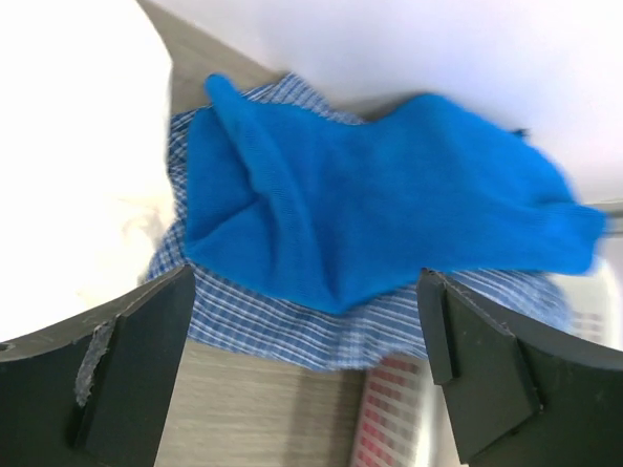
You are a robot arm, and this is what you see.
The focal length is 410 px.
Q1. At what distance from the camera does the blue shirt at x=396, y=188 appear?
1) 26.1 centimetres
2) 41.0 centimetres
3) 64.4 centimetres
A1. 1

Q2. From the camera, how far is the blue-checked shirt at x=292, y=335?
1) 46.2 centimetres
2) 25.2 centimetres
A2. 2

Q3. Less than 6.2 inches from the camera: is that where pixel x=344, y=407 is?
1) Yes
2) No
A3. 2

